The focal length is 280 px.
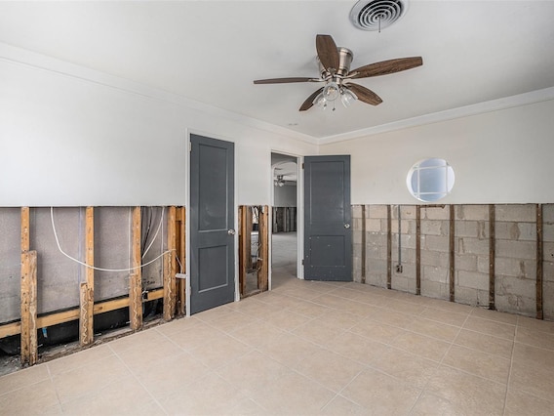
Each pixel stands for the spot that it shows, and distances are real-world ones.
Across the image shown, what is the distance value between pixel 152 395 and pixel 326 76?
9.38ft

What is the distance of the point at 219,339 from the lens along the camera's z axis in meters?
2.86

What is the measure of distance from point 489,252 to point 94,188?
189 inches

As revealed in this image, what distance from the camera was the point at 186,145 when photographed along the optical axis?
3499 millimetres

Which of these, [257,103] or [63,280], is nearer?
[63,280]

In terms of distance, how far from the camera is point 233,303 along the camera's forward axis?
155 inches

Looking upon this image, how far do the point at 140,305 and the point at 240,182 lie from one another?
2015 mm

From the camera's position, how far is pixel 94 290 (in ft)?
9.66

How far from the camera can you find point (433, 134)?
13.3 feet

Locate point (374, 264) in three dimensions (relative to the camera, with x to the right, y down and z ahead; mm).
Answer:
(1693, 972, 4718)

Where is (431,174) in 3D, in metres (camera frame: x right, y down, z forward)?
(2.44, -0.53, 4.24)

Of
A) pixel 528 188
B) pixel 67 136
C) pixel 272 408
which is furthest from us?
pixel 528 188

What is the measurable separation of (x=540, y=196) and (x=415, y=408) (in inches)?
120

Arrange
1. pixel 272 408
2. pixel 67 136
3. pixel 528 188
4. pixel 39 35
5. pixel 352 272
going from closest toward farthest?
pixel 272 408
pixel 39 35
pixel 67 136
pixel 528 188
pixel 352 272

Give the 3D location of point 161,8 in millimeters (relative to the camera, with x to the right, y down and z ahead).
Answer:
(-796, -1384, 1955)

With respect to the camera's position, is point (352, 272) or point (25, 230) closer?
point (25, 230)

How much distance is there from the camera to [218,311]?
12.0ft

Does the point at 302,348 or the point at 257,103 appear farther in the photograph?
the point at 257,103

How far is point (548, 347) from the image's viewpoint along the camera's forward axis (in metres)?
2.56

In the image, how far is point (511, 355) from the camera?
7.98 feet

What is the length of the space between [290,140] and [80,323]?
12.6ft

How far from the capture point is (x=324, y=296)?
4163 mm

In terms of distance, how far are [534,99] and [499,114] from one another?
36 centimetres
